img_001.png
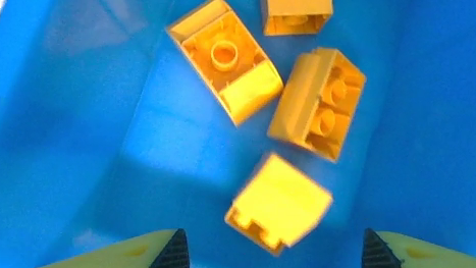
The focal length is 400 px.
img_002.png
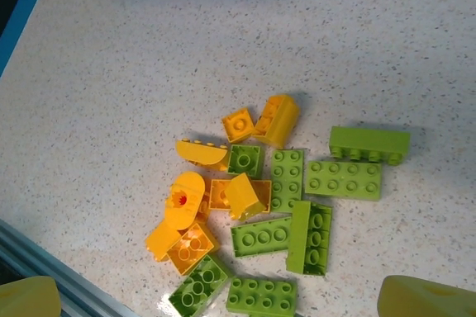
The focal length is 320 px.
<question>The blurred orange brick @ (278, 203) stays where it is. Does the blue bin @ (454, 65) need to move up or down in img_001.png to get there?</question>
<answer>Down</answer>
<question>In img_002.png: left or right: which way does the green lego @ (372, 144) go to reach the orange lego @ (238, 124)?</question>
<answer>Left</answer>
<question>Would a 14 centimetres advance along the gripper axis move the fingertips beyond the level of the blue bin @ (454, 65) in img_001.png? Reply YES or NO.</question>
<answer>YES</answer>
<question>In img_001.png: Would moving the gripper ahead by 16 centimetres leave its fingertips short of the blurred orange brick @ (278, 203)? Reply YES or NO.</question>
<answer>NO</answer>
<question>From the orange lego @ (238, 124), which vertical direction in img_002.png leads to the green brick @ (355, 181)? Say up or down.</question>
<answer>Down</answer>
